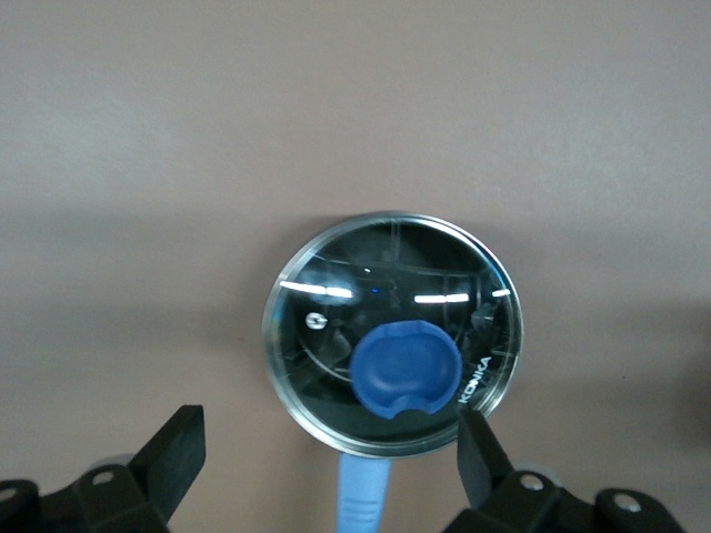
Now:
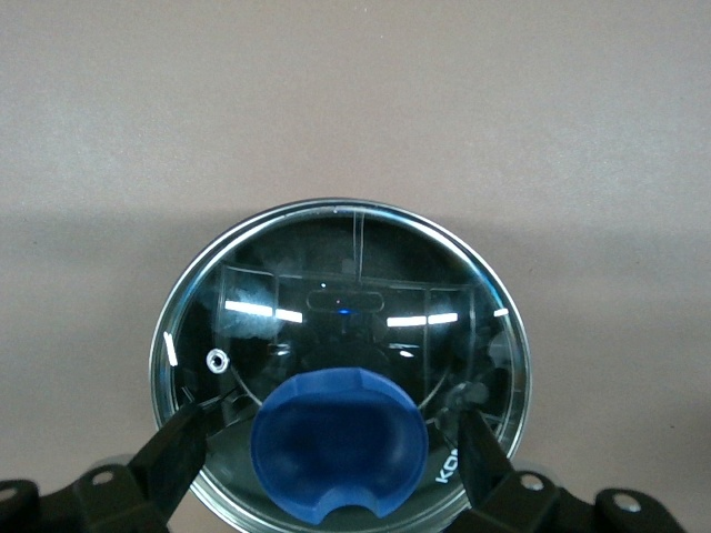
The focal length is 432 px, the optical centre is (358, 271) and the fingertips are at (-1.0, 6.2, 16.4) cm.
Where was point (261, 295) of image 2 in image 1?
[343, 276]
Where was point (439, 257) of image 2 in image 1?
[455, 251]
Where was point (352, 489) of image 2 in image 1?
[413, 397]
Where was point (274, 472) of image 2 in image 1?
[366, 386]
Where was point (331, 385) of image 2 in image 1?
[403, 331]
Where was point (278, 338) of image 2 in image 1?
[357, 308]
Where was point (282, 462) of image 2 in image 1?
[370, 380]
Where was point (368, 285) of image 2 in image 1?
[401, 271]
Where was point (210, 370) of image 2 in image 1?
[309, 327]
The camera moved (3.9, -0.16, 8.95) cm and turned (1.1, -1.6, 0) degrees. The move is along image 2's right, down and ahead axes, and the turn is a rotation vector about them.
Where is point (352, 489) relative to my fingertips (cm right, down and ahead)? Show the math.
Same point in image 1: (413, 397)
Lens distortion: small
Corrected for the turn = (413, 397) rotated by (-1.1, 1.6, 0) degrees = (426, 407)
Shift in y = 407 − 489 = -82 px
Pixels from centre = 407 − 271 = 136 px
Depth = (focal length × move down − pixels from centre × move ahead) ÷ shift = (432 × (-0.16) − 136 × 8.95) ÷ (-82) = (-69.12 − 1217.2) ÷ (-82) = -1286.32 ÷ (-82) = 15.7 cm
Right of the camera = (x − centre x) × depth ÷ focal length = (352 − 358) × 15.7 ÷ 432 = -0.2 cm
Down from the camera = (y − centre y) × depth ÷ focal length = (489 − 271) × 15.7 ÷ 432 = 7.9 cm
From the fingertips = (right, down, depth) − fingertips = (-0.2, 7.9, 15.7) − (-1.0, 6.2, 16.4) = (0.8, 1.7, -0.7) cm
Is that point where the fingertips would close? maybe
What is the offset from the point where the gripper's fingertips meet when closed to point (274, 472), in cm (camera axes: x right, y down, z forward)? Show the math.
Same point in image 1: (366, 386)
Lens distortion: small
Corrected for the turn = (366, 386) rotated by (-1.1, 1.6, 0) degrees = (378, 395)
Shift in x = 378 − 274 = 104 px
Pixels from centre = 378 − 358 = 20 px
Depth = (focal length × move right − pixels from centre × move ahead) ÷ shift = (432 × 3.9 − 20 × 8.95) ÷ 104 = (1684.8 − 179) ÷ 104 = 1505.8 ÷ 104 = 14.5 cm
Right of the camera = (x − centre x) × depth ÷ focal length = (274 − 358) × 14.5 ÷ 432 = -2.8 cm
Down from the camera = (y − centre y) × depth ÷ focal length = (472 − 271) × 14.5 ÷ 432 = 6.7 cm
From the fingertips = (right, down, depth) − fingertips = (-2.8, 6.7, 14.5) − (-1.0, 6.2, 16.4) = (-1.8, 0.5, -1.9) cm
Is that point where the fingertips would close? yes
